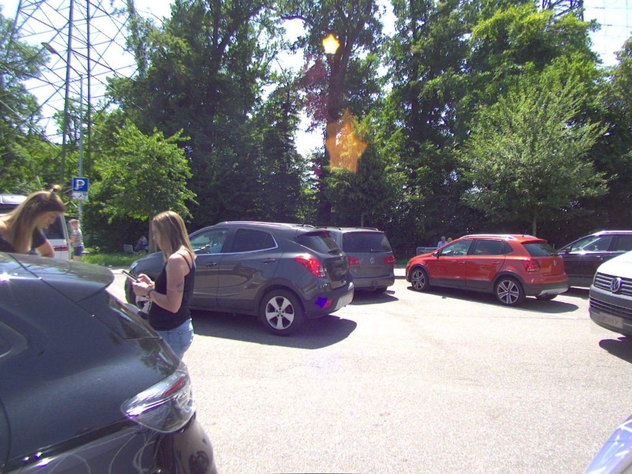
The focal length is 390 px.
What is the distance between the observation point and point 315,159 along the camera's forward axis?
26.6 m

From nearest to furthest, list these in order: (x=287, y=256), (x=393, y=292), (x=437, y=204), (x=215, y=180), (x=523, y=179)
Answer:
(x=287, y=256), (x=393, y=292), (x=523, y=179), (x=437, y=204), (x=215, y=180)

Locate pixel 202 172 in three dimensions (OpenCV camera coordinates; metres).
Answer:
(-7.85, -4.27, 27.00)

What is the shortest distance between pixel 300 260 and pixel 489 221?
16256 millimetres

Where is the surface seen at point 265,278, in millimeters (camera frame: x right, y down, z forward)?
(-747, 591, 5820)

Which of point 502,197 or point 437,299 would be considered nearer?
point 437,299

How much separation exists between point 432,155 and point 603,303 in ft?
70.2

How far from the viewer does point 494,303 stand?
8.39m

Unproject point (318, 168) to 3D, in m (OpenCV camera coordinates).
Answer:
(0.15, -4.43, 26.16)

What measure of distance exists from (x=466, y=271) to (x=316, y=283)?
4.99 metres

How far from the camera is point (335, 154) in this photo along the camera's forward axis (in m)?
25.0

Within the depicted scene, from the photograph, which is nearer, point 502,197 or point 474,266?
point 474,266

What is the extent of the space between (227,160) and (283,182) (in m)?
4.44

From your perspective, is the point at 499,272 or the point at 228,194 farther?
the point at 228,194

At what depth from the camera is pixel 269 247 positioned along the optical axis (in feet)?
19.6

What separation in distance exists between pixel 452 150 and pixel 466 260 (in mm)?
19245

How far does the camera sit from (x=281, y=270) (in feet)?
18.8

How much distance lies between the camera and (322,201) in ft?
89.4

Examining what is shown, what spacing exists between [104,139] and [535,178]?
1072 inches

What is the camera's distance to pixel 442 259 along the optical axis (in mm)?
9776

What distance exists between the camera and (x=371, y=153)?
1796cm

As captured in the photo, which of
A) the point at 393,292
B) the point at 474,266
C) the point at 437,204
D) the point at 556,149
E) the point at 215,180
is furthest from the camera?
the point at 215,180

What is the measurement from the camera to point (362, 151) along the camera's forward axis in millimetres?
18882
